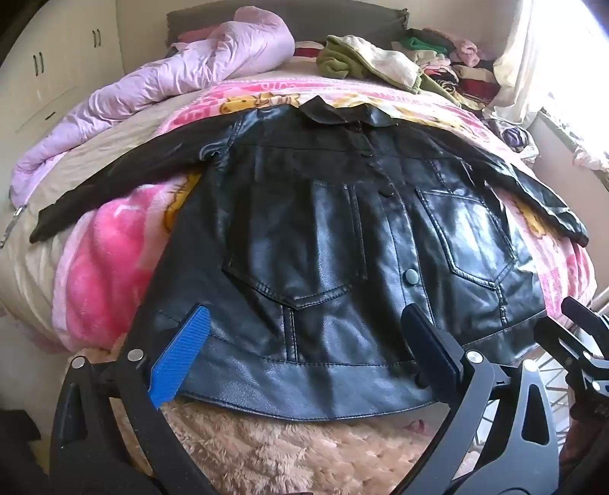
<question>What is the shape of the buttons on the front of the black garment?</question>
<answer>The buttons are round.</answer>
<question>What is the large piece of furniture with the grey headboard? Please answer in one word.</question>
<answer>Bed</answer>
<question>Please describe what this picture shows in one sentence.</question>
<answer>A black leather-look jacket is spread out on a bed over a pink patterned blanket, with a lilac quilt and a pile of folded fabrics behind it and gripper parts in the foreground.</answer>
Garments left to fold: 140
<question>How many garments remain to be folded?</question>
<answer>There are 140 garments left to fold.</answer>
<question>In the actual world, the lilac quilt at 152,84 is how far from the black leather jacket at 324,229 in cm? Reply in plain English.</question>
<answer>roughly 83.4 cm</answer>
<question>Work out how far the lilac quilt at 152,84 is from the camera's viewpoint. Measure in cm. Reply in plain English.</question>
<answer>Approximately 55.1 cm.</answer>
